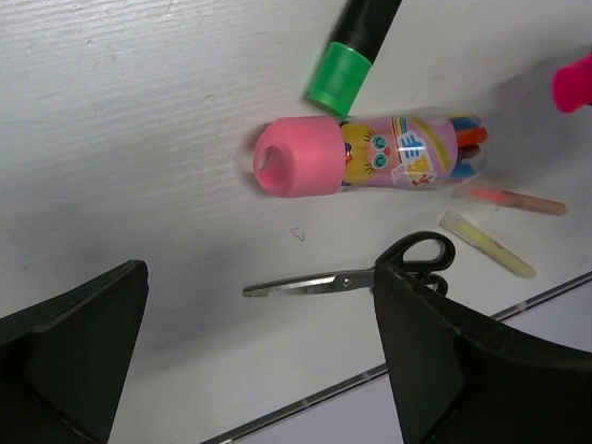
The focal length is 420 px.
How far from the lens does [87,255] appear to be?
0.216 meters

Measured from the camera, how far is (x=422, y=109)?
27.2 centimetres

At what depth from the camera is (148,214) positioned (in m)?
0.223

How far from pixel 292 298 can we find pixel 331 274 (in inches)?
1.19

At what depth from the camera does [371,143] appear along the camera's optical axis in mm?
221

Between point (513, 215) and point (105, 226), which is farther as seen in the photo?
point (513, 215)

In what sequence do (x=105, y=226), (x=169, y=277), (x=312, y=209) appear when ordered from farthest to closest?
(x=312, y=209), (x=169, y=277), (x=105, y=226)

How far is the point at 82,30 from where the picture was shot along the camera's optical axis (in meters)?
0.183

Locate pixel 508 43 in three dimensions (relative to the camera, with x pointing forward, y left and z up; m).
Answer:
(0.282, -0.139, 0.117)

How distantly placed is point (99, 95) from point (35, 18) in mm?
39

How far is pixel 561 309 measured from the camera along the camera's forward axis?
0.407 meters

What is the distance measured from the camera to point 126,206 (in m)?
0.217

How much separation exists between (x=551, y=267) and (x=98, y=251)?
14.60 inches

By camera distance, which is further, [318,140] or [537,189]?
[537,189]

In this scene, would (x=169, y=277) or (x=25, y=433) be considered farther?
(x=169, y=277)

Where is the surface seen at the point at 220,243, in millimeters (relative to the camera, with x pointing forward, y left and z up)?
(245, 44, -13)

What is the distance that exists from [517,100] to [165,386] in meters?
0.307

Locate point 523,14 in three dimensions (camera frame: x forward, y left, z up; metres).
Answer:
(0.279, -0.147, 0.134)

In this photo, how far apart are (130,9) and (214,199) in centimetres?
10.1

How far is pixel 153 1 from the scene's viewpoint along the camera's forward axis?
0.191 metres

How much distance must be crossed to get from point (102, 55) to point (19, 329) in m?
0.150

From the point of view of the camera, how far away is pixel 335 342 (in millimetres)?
309

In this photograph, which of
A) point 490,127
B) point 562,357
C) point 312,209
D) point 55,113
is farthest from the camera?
point 490,127
